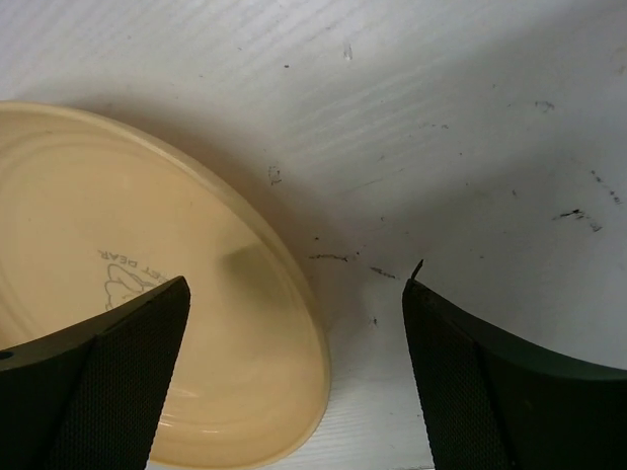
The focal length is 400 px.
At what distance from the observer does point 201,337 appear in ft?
0.64

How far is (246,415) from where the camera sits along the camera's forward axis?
0.687ft

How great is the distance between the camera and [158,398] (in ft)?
0.39

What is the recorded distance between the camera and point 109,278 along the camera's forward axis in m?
0.19

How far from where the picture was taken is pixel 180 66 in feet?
0.44

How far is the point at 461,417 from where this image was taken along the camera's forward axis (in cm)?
9.2

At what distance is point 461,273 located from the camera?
5.81 inches

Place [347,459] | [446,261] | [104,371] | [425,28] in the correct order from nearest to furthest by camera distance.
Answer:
[104,371] < [425,28] < [446,261] < [347,459]

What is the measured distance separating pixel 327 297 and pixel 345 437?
0.10 metres

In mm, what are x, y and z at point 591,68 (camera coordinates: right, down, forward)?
(75, -45, 108)

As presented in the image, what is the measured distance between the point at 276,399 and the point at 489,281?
0.394 ft

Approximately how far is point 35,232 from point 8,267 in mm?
36

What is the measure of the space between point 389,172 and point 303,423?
12.3cm

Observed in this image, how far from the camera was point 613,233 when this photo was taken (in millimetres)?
128

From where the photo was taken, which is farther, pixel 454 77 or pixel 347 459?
pixel 347 459

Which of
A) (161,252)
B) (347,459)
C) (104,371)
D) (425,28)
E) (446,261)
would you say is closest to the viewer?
(104,371)

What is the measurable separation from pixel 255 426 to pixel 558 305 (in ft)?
0.51

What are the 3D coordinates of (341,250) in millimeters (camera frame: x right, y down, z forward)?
(11, 6, 154)

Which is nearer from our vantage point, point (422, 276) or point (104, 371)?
point (104, 371)

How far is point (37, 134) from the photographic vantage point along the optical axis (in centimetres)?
14.6

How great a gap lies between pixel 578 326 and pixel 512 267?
0.04m

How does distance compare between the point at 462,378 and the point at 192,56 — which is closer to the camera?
the point at 462,378

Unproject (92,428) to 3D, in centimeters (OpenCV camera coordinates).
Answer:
(-4.8, 4.2, 8.4)
